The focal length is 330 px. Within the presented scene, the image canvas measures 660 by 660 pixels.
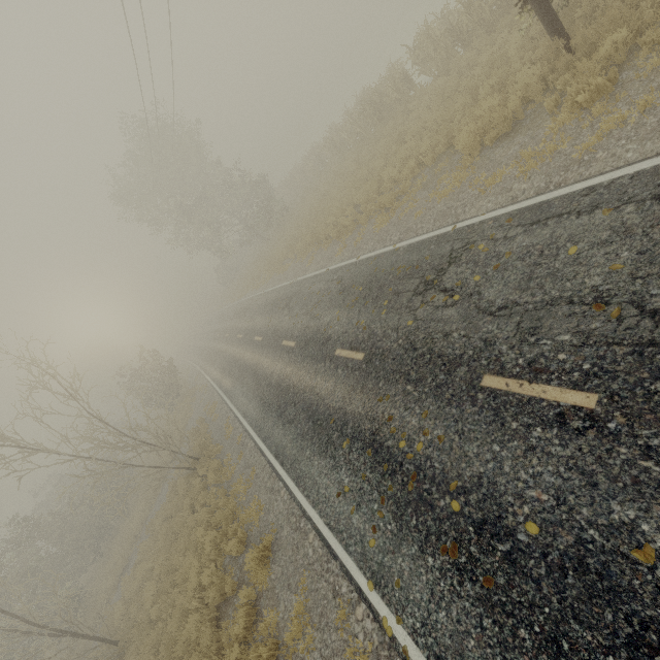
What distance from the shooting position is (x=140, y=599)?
1362 centimetres

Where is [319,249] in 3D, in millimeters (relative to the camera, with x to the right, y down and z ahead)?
(-573, -4285, 17469)

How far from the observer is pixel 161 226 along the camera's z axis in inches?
1125

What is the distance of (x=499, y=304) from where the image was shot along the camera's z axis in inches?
217

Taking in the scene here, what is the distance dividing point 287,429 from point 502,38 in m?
14.4

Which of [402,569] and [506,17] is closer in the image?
[402,569]

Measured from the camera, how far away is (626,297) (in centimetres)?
398

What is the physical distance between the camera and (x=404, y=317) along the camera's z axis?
7578mm

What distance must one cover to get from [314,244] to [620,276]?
51.3 feet

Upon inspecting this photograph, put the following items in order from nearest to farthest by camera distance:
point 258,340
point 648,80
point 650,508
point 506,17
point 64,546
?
point 650,508 → point 648,80 → point 506,17 → point 258,340 → point 64,546

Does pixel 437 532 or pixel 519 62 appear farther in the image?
pixel 519 62

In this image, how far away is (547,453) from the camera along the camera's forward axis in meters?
3.88

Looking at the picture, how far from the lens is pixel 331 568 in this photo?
6109 mm

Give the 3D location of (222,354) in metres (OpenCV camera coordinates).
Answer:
(-8.03, 1.81, 24.59)

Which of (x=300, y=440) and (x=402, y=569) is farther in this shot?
(x=300, y=440)

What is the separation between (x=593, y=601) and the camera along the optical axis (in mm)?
3021

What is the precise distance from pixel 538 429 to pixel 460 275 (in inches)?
139

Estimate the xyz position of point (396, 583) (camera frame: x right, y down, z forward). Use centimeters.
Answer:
(95, 363, 473)

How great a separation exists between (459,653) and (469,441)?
2.35 metres

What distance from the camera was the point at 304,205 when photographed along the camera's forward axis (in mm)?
25828

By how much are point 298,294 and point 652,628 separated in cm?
1430

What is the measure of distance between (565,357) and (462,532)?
2619 millimetres

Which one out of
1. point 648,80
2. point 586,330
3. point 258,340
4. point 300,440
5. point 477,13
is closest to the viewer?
point 586,330
